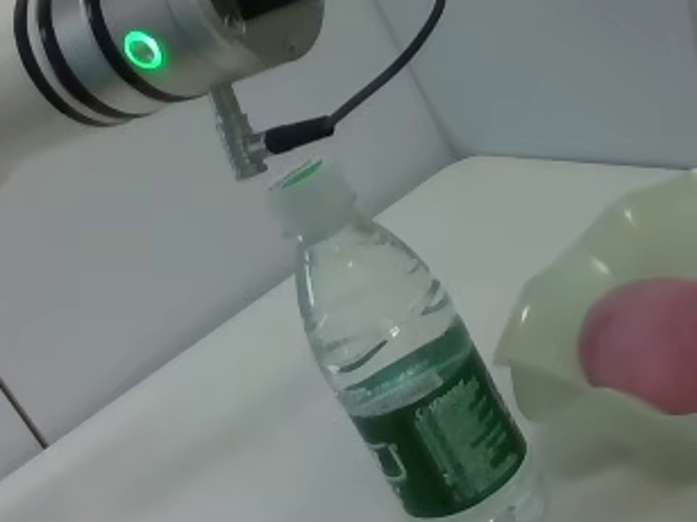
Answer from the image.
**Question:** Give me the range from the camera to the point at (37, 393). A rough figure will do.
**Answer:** 94 cm

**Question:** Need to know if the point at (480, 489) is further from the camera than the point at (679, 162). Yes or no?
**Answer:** no

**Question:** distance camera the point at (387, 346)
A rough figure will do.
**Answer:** 53 cm

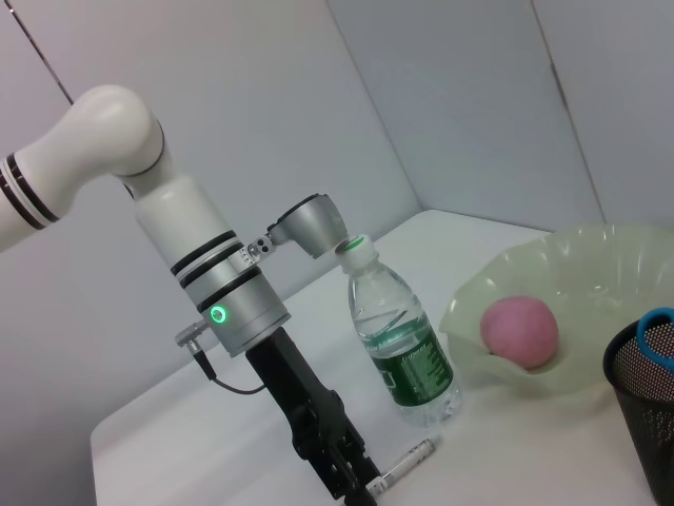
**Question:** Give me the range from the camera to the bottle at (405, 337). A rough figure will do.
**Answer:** 52 cm

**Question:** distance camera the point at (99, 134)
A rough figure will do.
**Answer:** 43 cm

